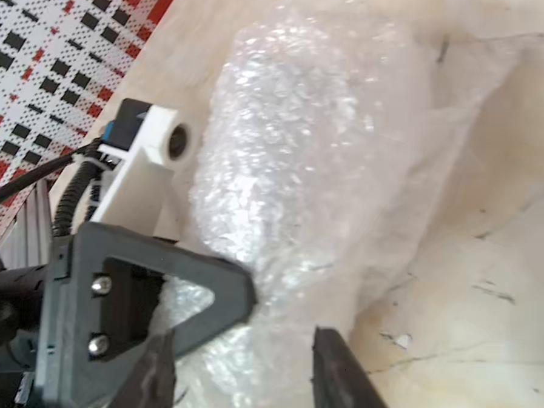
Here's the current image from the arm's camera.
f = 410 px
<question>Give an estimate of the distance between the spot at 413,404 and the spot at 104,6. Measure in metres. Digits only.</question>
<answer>0.591</answer>
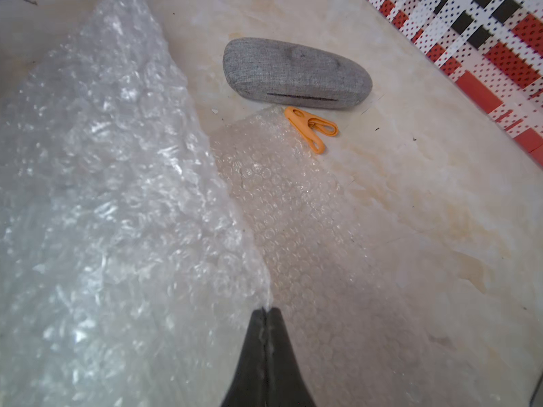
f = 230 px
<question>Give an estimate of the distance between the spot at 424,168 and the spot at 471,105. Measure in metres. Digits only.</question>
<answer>0.151</answer>
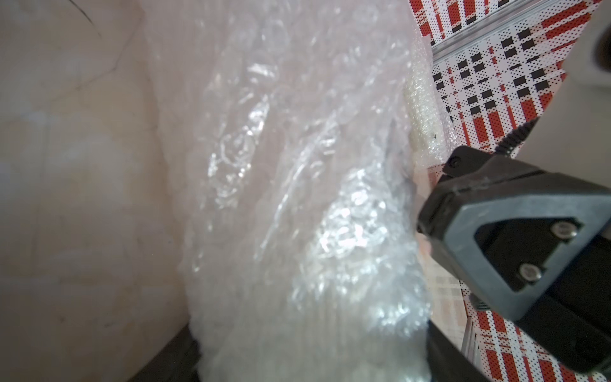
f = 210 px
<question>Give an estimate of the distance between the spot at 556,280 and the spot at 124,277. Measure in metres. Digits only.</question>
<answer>0.180</answer>
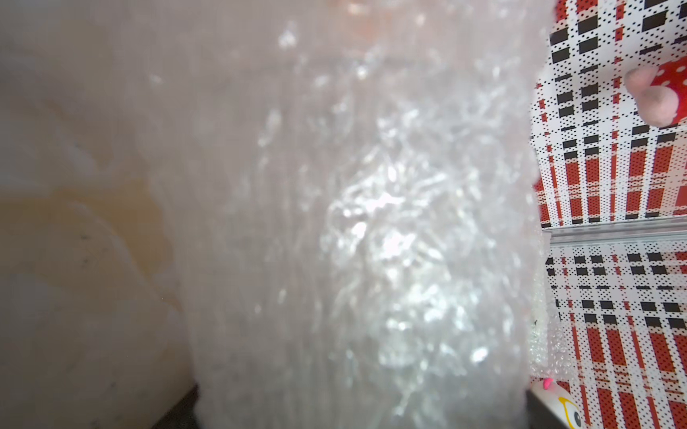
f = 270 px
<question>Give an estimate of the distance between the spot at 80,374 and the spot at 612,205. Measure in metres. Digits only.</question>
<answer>0.882</answer>
